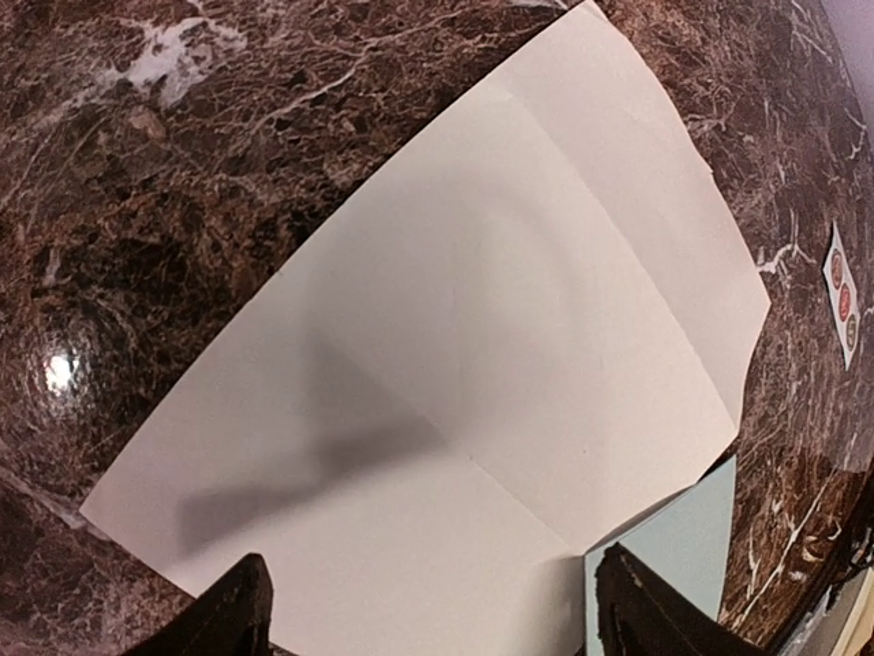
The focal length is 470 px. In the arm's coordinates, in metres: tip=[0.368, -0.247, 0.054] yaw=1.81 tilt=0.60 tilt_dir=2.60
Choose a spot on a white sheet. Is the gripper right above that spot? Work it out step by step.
White sheet: at (496, 361)
Spot straight below the gripper: (381, 521)
Gap right in the image ≈ 0.037 m
Gap up in the image ≈ 0.045 m
Image right, in the arm's axes = (cos(yaw), sin(yaw)) = (cos(1.81), sin(1.81)) = (-0.237, 0.972)
Image up, in the arm's axes = (-sin(yaw), cos(yaw)) = (-0.972, -0.237)
Move = gap right × image right + gap up × image up = 0.037 × (-0.237, 0.972) + 0.045 × (-0.972, -0.237) = (-0.053, 0.025) m
Target = tip + move = (0.368, -0.247) + (-0.053, 0.025) = (0.315, -0.222) m
Length of the move = √((-0.053)² + 0.025²) = 0.059 m
Lined up (within 0.02 m)? 0.059 ≥ 0.02, so no
